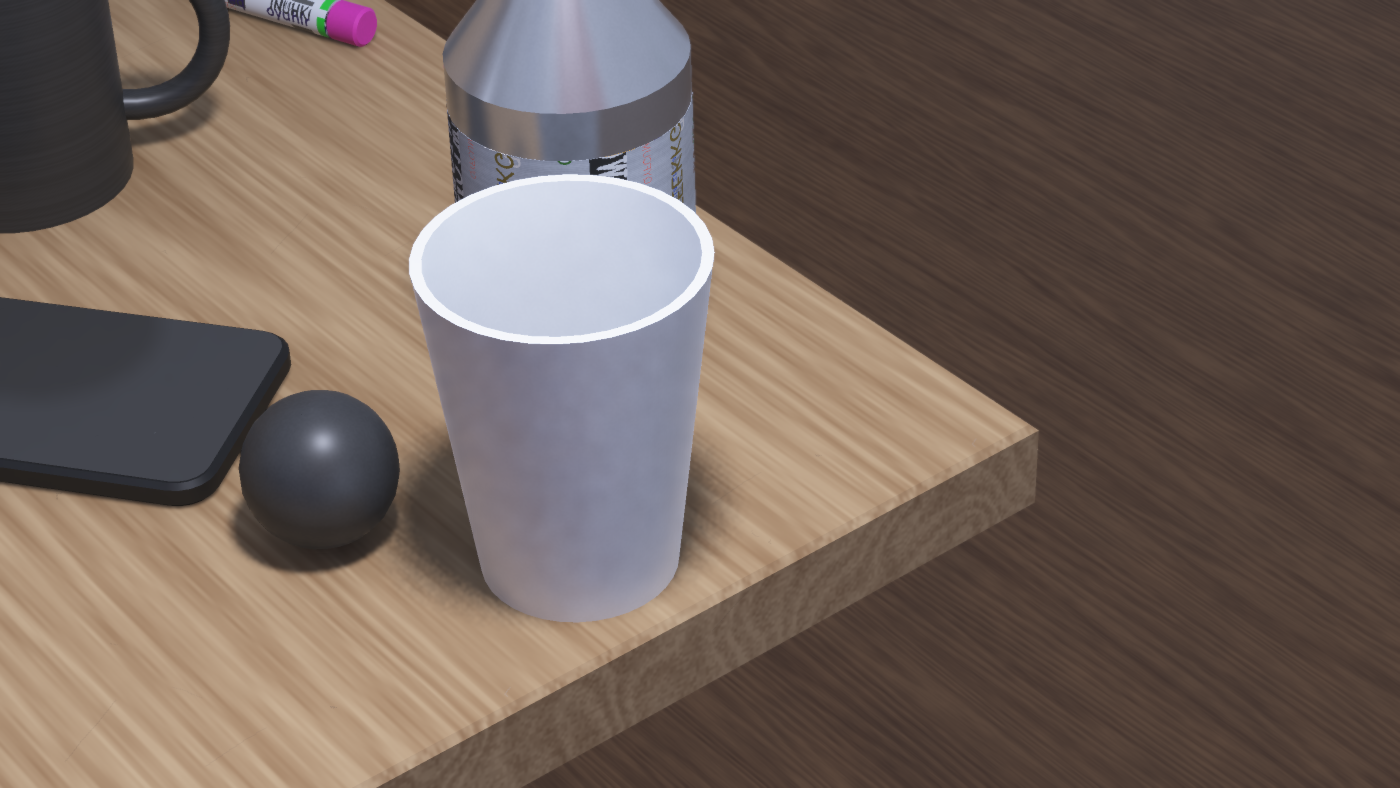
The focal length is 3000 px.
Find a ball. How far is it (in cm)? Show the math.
Location: (319, 469)
Opposite edges: (239, 469), (399, 469)
Span in the image = 399 − 239 = 160 px
True span ≈ 4.2 cm
Depth = focal length × true span / span in the image = 3000 × 4.2 / 160 = 78.8 cm
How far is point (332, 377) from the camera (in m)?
0.88
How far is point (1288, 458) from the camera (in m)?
2.19
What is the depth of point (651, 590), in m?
0.79
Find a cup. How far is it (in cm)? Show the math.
Location: (569, 407)
Opposite edges: (520, 611), (571, 175)
Span in the image = √((571 − 520)² + (611 − 175)²) = 439 px
True span ≈ 11.5 cm
Depth = focal length × true span / span in the image = 3000 × 11.5 / 439 = 78.6 cm
